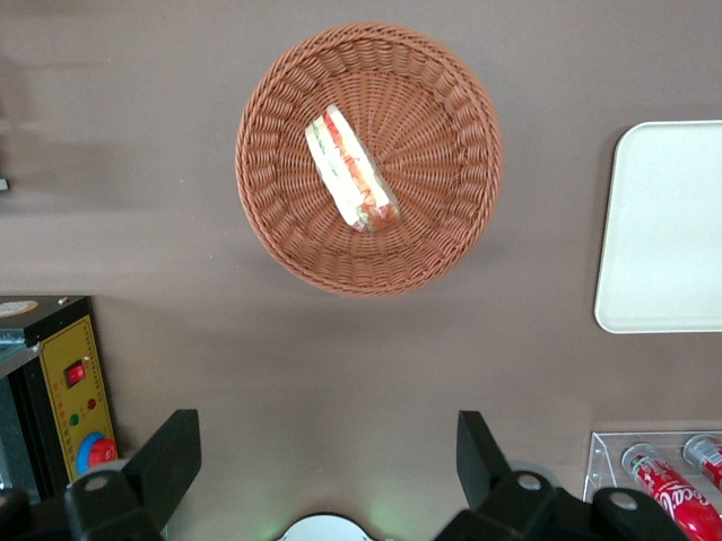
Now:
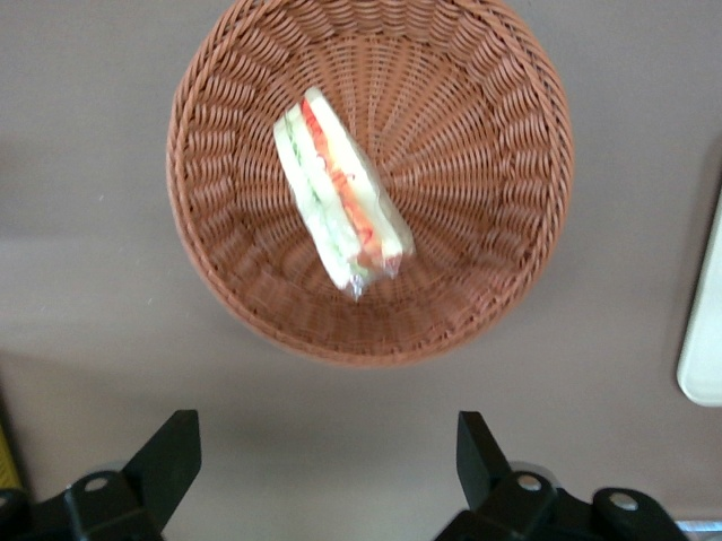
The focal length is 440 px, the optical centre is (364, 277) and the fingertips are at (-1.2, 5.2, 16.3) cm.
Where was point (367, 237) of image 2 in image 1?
[367, 194]
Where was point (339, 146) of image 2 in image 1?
[349, 140]
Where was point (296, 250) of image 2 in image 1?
[318, 216]
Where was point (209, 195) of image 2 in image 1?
[261, 176]
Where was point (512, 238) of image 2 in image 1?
[466, 206]
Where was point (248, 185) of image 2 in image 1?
[285, 171]
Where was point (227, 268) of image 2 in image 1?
[271, 226]
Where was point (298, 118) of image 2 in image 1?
[322, 124]
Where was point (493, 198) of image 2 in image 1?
[454, 179]
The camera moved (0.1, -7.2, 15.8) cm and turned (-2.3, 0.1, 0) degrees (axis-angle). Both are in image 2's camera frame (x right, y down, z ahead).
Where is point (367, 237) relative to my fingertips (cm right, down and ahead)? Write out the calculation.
Same point in image 1: (367, 194)
Lens distortion: small
Without the rotation = (367, 194) rotated by (2.3, -0.1, 0) degrees = (366, 176)
Disparity in y = 176 - 237 = -61 px
Pixels from centre = 176 - 277 = -101 px
Depth = (focal length * move down - pixels from centre * move ahead) / disparity = (440 * (-7.2) - (-101) * 15.8) / (-61) = (-3168 - (-1595.8)) / (-61) = -1572.2 / (-61) = 25.8 cm
Right of the camera = (x - centre x) * depth / focal length = (367 - 364) * 25.8 / 440 = 0.2 cm
Down from the camera = (y - centre y) * depth / focal length = (237 - 277) * 25.8 / 440 = -2.3 cm
From the fingertips = (right, down, depth) - fingertips = (0.2, -2.3, 25.8) - (-1.2, 5.2, 16.3) = (1.4, -7.5, 9.5) cm
Would closing now pinch that exact spot? no
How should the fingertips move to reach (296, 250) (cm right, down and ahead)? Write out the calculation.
Same point in image 1: (318, 216)
Lens distortion: small
Without the rotation = (318, 216) rotated by (2.3, -0.1, 0) degrees = (317, 198)
Disparity in y = 198 - 250 = -52 px
Pixels from centre = 198 - 277 = -79 px
Depth = (focal length * move down - pixels from centre * move ahead) / disparity = (440 * (-7.2) - (-79) * 15.8) / (-52) = (-3168 - (-1248.2)) / (-52) = -1919.8 / (-52) = 36.9 cm
Right of the camera = (x - centre x) * depth / focal length = (296 - 364) * 36.9 / 440 = -5.7 cm
Down from the camera = (y - centre y) * depth / focal length = (250 - 277) * 36.9 / 440 = -2.3 cm
From the fingertips = (right, down, depth) - fingertips = (-5.7, -2.3, 36.9) - (-1.2, 5.2, 16.3) = (-4.5, -7.5, 20.6) cm
Would closing now pinch that exact spot? no
